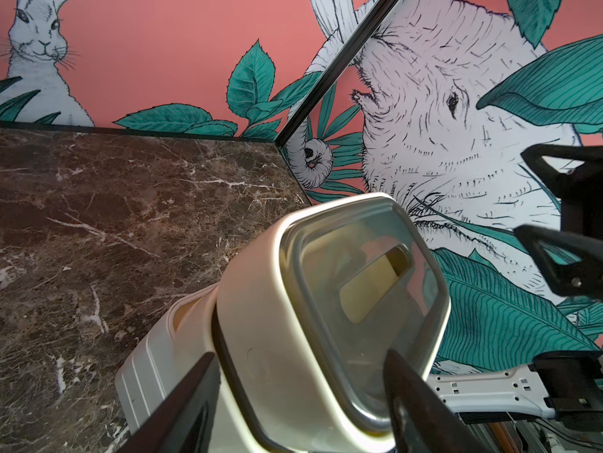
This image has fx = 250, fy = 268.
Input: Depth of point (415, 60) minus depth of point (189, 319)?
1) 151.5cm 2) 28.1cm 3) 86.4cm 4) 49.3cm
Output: 4
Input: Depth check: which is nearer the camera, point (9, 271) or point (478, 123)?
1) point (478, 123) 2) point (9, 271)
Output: 2
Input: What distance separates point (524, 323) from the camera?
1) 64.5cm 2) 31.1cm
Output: 1
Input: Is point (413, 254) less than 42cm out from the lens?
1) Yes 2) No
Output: 1
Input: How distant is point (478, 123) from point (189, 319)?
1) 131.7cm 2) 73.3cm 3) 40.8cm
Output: 2
